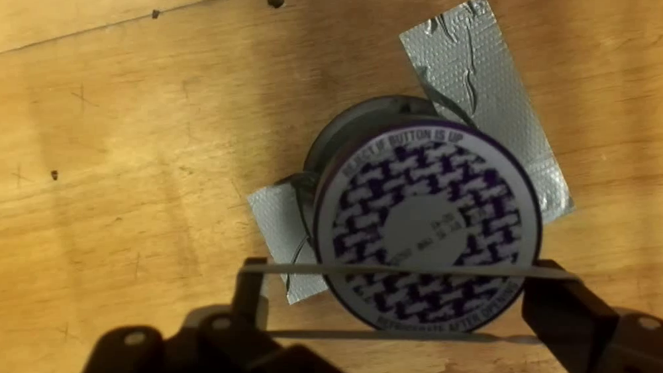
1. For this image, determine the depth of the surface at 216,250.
28.9 cm
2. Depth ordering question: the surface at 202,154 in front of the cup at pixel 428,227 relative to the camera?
no
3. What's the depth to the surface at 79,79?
28.3 cm
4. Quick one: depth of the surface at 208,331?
10.9 cm
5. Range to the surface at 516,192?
13.9 cm
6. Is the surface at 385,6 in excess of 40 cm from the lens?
no
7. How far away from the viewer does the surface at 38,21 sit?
28.2 cm
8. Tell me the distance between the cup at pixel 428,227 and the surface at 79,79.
23.9 cm
